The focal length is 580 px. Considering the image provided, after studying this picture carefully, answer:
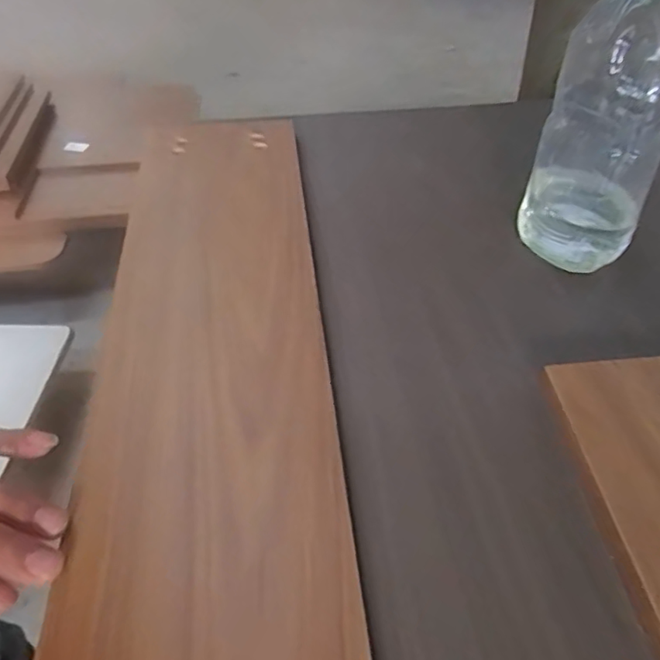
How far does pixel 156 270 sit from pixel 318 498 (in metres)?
0.223

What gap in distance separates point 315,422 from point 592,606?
0.169 metres

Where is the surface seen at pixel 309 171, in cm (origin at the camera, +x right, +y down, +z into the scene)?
(-2.0, -15.6, 56.7)

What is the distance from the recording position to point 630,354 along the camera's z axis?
380mm

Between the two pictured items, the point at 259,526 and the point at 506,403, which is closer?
the point at 259,526

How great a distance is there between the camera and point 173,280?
0.430 meters

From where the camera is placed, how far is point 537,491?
31.8 cm

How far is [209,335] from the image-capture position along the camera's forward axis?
1.283 ft

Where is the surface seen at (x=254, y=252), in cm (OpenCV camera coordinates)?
(-5.8, -6.1, 45.0)

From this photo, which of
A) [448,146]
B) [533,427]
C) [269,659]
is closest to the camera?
[269,659]

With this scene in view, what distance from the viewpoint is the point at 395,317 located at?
1.411 feet

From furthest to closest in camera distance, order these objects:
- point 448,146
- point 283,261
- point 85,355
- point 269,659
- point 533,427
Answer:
1. point 85,355
2. point 448,146
3. point 283,261
4. point 533,427
5. point 269,659

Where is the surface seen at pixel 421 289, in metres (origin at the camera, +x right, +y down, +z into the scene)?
(0.072, -0.032, 0.455)

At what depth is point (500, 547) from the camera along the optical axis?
11.99 inches

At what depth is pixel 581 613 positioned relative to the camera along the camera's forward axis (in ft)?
0.928

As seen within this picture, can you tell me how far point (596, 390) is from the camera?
0.355 m

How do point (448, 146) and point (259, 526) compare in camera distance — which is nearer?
point (259, 526)

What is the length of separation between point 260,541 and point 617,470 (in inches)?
7.75

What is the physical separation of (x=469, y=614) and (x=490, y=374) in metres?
0.149

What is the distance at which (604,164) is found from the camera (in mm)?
406

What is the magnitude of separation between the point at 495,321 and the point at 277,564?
231mm

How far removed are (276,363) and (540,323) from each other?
7.52 inches

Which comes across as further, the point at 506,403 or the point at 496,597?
the point at 506,403
